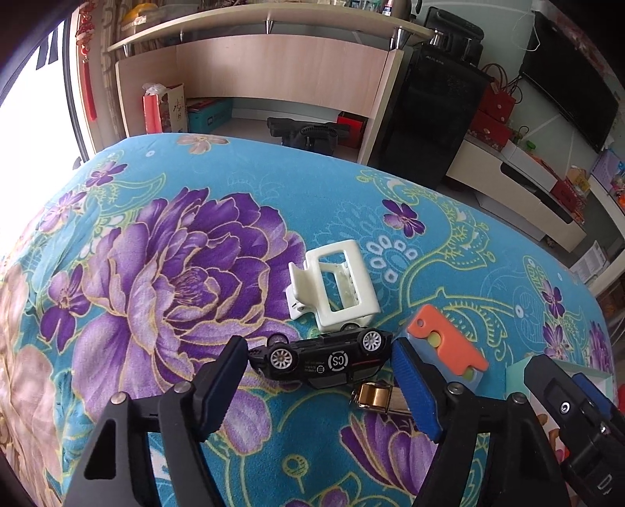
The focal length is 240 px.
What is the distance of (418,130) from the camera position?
881mm

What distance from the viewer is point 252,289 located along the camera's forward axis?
0.512 feet

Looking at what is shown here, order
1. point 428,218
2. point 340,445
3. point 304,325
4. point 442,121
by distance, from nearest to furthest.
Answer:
point 340,445, point 304,325, point 428,218, point 442,121

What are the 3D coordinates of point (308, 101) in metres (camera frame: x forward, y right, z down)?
(1.033, -0.044, -0.921)

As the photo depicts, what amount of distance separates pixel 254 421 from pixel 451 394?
100mm

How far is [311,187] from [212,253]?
114 mm

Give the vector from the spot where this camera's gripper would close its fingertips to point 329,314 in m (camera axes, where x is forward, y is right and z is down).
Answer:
(0.001, 0.007, -0.013)

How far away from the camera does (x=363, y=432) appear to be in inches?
4.57

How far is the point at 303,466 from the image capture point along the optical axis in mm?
99

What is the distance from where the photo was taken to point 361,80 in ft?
2.878

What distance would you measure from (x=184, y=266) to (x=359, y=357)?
13.4 cm

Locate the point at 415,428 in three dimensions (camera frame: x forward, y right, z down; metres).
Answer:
(0.121, 0.062, 0.097)

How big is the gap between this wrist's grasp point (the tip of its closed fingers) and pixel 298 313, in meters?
0.022

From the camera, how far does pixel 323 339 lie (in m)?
0.116

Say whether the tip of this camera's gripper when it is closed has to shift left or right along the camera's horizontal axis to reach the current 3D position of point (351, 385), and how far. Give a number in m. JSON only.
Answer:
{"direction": "right", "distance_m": 0.021}

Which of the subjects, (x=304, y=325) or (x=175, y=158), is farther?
(x=175, y=158)

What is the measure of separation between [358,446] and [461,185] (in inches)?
59.24

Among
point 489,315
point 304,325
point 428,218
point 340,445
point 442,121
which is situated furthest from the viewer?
point 442,121

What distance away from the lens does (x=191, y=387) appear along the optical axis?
70 mm

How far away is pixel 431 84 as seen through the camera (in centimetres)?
68.4

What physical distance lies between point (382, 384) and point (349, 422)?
0.030 meters

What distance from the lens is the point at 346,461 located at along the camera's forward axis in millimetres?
104

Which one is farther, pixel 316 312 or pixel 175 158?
pixel 175 158

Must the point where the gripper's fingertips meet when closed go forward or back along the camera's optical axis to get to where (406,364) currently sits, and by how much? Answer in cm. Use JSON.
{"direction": "back", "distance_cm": 3.5}

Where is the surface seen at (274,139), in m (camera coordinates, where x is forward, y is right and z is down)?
(1.148, -0.236, -0.746)

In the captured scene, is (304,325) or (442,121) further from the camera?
(442,121)

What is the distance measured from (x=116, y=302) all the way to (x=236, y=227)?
0.371 feet
